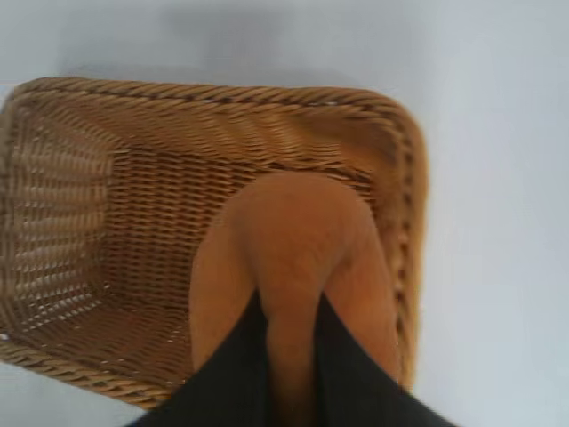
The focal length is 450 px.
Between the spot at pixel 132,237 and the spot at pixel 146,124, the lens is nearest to the spot at pixel 146,124.
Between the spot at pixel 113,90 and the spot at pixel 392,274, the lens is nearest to the spot at pixel 392,274.
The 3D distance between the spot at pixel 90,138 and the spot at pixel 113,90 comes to 3 inches.
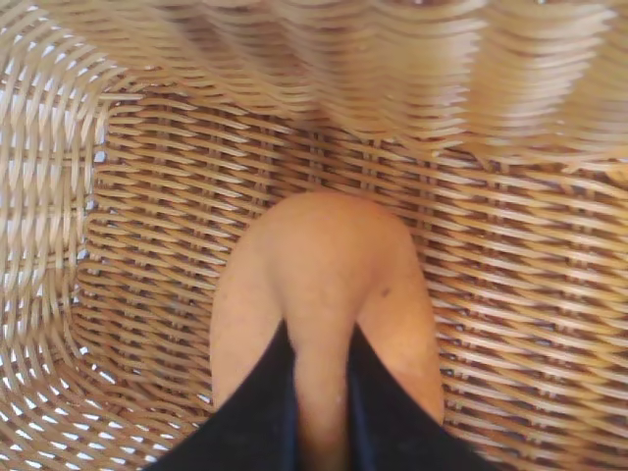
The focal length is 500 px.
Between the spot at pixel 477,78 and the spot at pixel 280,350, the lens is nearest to the spot at pixel 280,350.
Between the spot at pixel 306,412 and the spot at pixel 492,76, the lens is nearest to the spot at pixel 306,412.
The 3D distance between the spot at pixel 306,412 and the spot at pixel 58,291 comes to 6 inches.
